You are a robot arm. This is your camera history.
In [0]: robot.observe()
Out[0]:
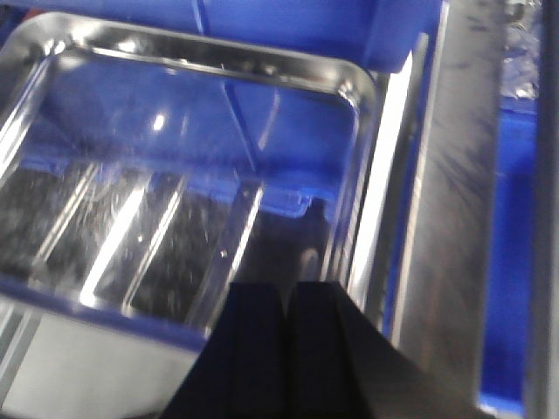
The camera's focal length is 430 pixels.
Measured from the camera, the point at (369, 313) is 23.7 centimetres away.
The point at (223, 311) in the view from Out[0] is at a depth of 10.3 centimetres.
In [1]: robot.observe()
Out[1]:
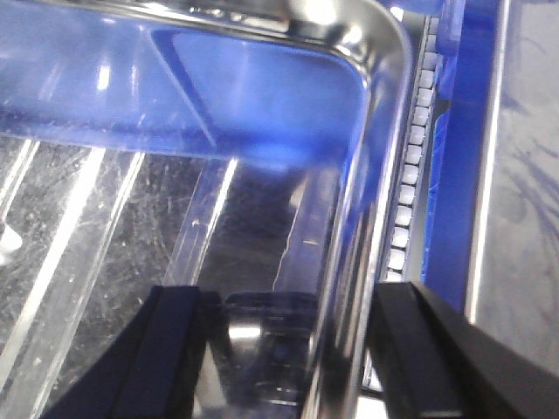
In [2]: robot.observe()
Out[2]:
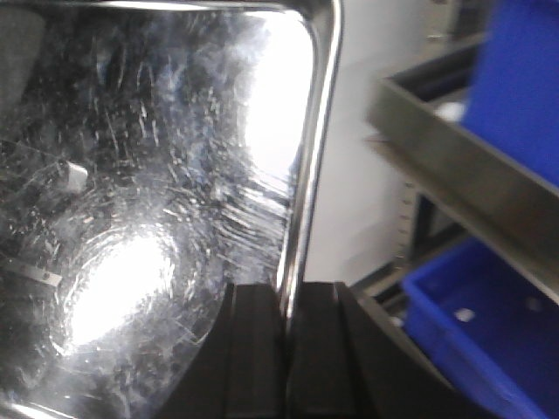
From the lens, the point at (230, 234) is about 14.6 centimetres away.
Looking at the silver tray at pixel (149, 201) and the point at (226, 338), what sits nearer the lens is the point at (226, 338).
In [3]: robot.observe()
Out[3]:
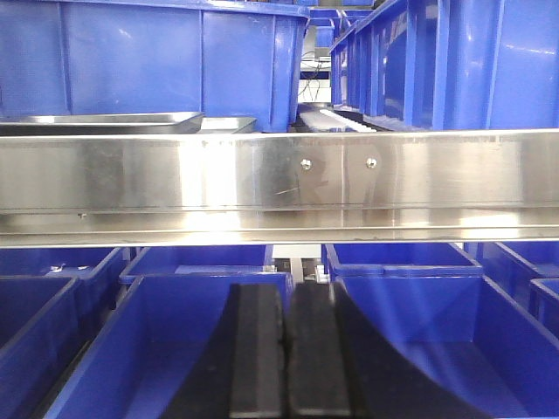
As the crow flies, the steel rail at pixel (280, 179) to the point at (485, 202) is 17.3 centimetres.
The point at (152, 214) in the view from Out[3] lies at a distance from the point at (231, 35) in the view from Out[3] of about 31.8 centimetres.
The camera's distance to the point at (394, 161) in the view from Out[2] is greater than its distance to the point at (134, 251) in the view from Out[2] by 42.0 centimetres.
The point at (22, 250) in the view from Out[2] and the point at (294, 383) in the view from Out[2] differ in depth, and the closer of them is the point at (294, 383) in the view from Out[2].
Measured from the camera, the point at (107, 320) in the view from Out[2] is 15.4 centimetres away.
